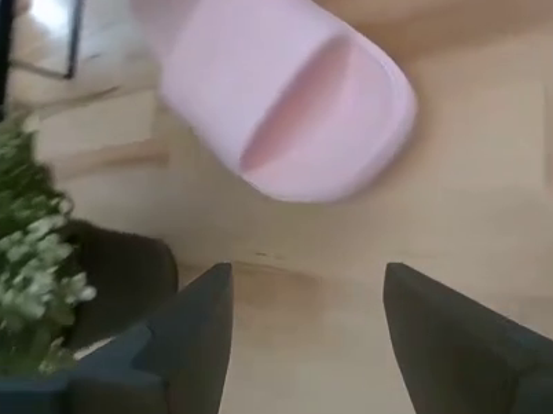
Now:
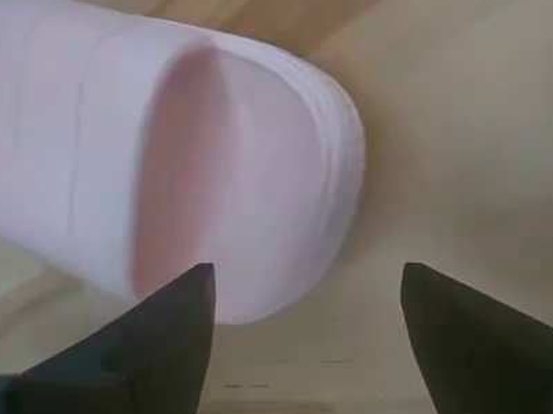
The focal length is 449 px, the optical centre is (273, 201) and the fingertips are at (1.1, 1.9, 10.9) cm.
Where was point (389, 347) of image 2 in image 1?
[374, 251]
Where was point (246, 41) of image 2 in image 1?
[371, 43]
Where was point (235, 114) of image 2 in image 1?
[348, 81]
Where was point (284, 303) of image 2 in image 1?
[318, 199]
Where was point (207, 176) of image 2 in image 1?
[314, 110]
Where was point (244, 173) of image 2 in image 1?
[337, 116]
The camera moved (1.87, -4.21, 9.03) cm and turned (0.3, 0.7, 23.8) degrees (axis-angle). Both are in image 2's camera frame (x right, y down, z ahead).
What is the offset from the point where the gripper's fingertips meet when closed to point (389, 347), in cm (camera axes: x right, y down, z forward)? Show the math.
In image 1: (374, 251)
Lens distortion: small
With the camera's turn undone = (374, 251) rotated by (-0.3, -0.7, -23.8) degrees = (380, 209)
Shift in y = 209 - 347 = -138 px
Pixels from centre = 209 - 201 = 8 px
Depth = (focal length * move down - pixels from centre * move ahead) / shift = (449 * (-4.21) - 8 * 9.03) / (-138) = (-1890.29 - 72.24) / (-138) = -1962.53 / (-138) = 14.2 cm
Right of the camera = (x - centre x) * depth / focal length = (389 - 273) * 14.2 / 449 = 3.7 cm
Down from the camera = (y - centre y) * depth / focal length = (347 - 201) * 14.2 / 449 = 4.6 cm
Offset = (right, down, depth) - fingertips = (3.7, 4.6, 14.2) - (1.1, 1.9, 10.9) = (2.6, 2.7, 3.3) cm
Is that point where the fingertips would close? no
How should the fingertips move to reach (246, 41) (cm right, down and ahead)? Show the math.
In image 1: (371, 43)
Lens distortion: small
With the camera's turn undone = (371, 43) rotated by (-0.3, -0.7, -23.8) degrees = (294, 21)
Shift in x = 294 - 246 = 48 px
Pixels from centre = 294 - 273 = 21 px
Depth = (focal length * move right - pixels from centre * move ahead) / shift = (449 * 1.87 - 21 * 9.03) / 48 = (839.63 - 189.63) / 48 = 650 / 48 = 13.5 cm
Right of the camera = (x - centre x) * depth / focal length = (246 - 273) * 13.5 / 449 = -0.8 cm
Down from the camera = (y - centre y) * depth / focal length = (41 - 201) * 13.5 / 449 = -4.8 cm
Offset = (right, down, depth) - fingertips = (-0.8, -4.8, 13.5) - (1.1, 1.9, 10.9) = (-1.9, -6.7, 2.6) cm
Is that point where the fingertips would close? no
